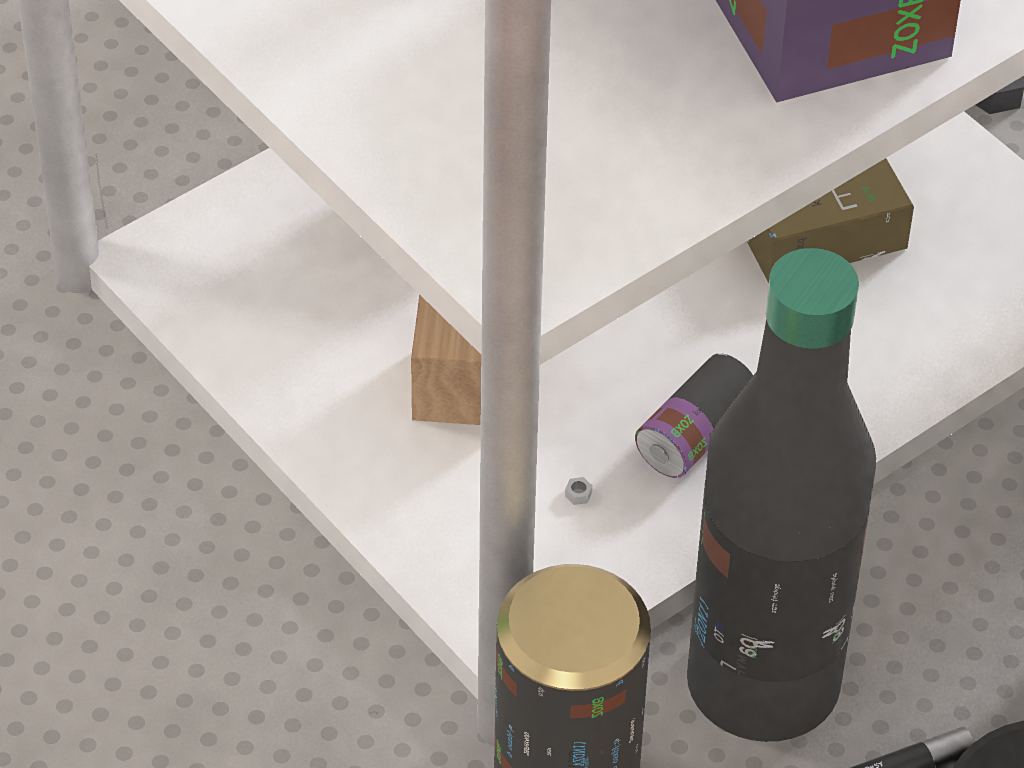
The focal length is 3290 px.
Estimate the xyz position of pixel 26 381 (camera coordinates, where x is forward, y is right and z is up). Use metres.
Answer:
(1.368, -0.202, 0.001)

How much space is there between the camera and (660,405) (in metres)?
1.345

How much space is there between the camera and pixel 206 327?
1.369 metres

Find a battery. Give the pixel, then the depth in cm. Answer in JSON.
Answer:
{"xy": [691, 416], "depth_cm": 130.9}

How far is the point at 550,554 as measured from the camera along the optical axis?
129.5 centimetres

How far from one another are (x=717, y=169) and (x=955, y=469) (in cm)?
25.1

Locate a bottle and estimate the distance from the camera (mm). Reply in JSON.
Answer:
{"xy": [784, 516], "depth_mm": 1151}

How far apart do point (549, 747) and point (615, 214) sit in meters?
0.187

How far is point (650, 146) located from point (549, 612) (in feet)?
0.549

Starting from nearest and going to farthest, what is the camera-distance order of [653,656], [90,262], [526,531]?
[526,531]
[653,656]
[90,262]

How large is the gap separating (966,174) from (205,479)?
1.182ft

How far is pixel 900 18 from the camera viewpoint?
3.799 ft

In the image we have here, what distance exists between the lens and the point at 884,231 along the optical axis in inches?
54.61

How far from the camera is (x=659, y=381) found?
1.353m

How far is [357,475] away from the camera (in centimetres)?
131.9

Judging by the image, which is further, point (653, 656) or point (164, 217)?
point (164, 217)

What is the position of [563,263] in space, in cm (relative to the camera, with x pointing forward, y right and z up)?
(111.8, 1.8, 4.1)

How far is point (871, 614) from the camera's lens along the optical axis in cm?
129.7

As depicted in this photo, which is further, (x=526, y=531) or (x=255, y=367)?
(x=255, y=367)
